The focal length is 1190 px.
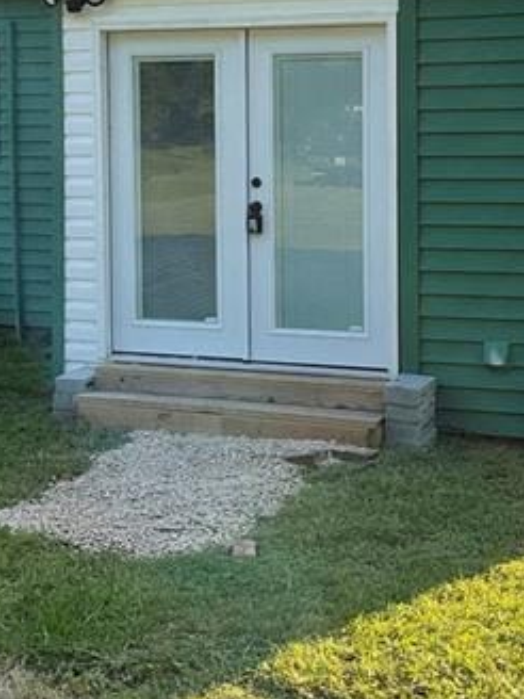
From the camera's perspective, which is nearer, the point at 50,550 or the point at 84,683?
the point at 84,683

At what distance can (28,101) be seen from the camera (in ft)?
29.2

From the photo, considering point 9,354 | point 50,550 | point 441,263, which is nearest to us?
point 50,550

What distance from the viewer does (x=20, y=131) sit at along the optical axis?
898cm

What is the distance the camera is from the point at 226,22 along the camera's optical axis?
6.51 meters

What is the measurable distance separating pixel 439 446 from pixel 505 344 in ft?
2.06

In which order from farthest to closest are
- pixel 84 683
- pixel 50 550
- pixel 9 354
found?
pixel 9 354 > pixel 50 550 > pixel 84 683

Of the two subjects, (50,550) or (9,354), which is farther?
(9,354)

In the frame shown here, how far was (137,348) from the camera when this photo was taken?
7033 millimetres

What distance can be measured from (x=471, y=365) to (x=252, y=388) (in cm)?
118

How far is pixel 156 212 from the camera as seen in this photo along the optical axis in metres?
6.94

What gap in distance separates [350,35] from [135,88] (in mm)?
1322

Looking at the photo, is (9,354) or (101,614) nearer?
(101,614)

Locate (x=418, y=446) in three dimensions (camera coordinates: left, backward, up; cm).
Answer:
(-79, -618, -48)

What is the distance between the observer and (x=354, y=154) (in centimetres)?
652

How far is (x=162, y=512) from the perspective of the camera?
5.31 meters

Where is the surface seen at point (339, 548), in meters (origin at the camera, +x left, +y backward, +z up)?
(-0.30, -4.83, -0.77)

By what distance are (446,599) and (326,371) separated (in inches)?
97.9

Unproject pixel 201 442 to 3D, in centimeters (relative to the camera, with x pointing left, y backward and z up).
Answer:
(32, -638, -48)

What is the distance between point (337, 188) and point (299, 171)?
0.24m

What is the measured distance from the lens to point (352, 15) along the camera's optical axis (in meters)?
6.29

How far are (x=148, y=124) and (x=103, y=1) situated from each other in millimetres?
760

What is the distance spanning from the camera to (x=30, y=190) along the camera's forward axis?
904 centimetres
